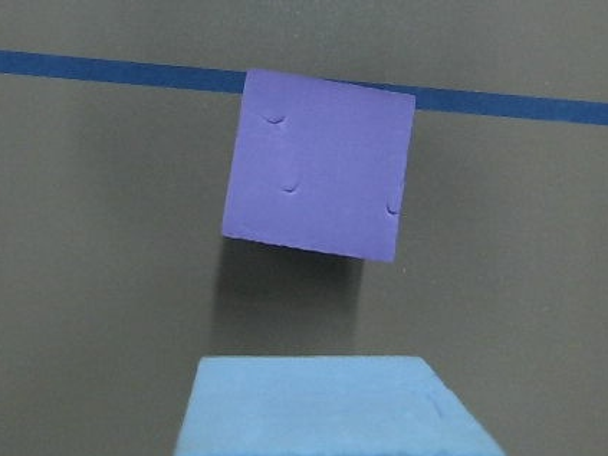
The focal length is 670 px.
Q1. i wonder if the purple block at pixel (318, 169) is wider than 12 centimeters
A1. No.

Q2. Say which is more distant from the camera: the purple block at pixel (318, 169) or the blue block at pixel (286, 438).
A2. purple block

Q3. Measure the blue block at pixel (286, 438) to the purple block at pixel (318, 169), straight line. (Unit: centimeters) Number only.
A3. 12.4

